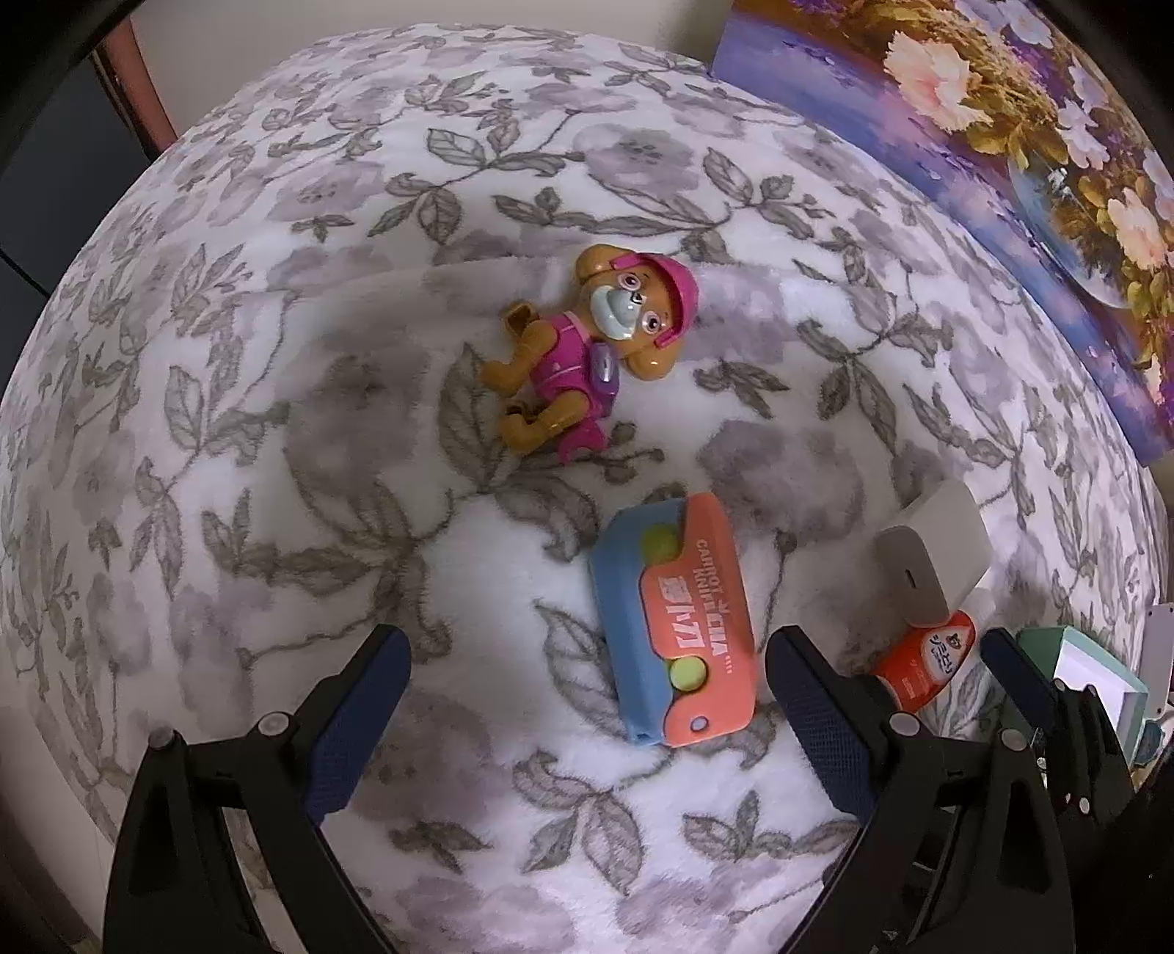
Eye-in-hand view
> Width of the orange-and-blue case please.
4 centimetres
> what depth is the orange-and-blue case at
12 centimetres
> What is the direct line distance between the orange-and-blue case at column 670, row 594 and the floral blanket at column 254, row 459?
15 centimetres
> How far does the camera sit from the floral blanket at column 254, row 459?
14 centimetres
